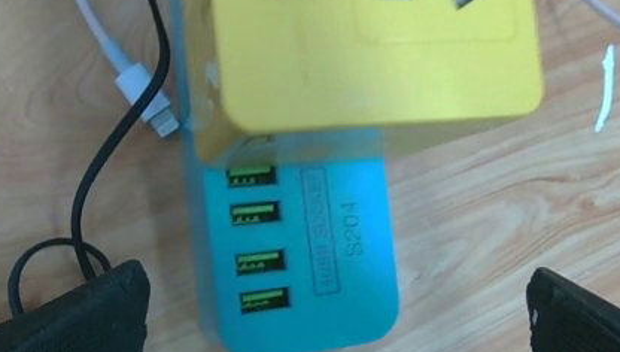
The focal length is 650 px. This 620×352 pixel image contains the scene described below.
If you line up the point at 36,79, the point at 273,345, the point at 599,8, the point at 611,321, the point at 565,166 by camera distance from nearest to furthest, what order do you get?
the point at 611,321 < the point at 273,345 < the point at 36,79 < the point at 599,8 < the point at 565,166

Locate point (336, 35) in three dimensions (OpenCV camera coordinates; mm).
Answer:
(4, -23, 107)

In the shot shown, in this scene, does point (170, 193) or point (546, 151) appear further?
point (546, 151)

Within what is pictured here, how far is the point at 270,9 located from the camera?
0.105 meters

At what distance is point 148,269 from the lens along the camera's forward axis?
18.1 centimetres

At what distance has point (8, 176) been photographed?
0.173 m

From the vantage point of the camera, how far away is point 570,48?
0.232 metres

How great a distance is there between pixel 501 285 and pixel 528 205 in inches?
1.17

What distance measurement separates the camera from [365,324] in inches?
6.49

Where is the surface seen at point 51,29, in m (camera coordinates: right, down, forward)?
(-0.071, -0.040, 0.180)

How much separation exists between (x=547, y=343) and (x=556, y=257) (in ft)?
0.326

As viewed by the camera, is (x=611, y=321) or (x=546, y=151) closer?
(x=611, y=321)

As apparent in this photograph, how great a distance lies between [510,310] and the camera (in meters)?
0.213

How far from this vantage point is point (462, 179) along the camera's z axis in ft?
0.699

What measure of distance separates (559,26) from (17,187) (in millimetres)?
187

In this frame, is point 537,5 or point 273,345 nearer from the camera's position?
point 273,345

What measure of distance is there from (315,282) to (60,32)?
0.098 m

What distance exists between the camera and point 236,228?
15.8 centimetres

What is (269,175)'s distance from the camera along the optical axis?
0.530ft

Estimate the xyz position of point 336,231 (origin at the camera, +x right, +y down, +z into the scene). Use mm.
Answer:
(7, 14, 165)

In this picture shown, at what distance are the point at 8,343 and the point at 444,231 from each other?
0.143 metres

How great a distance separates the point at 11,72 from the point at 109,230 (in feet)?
0.162

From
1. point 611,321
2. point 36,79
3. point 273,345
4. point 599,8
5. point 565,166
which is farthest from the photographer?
point 565,166
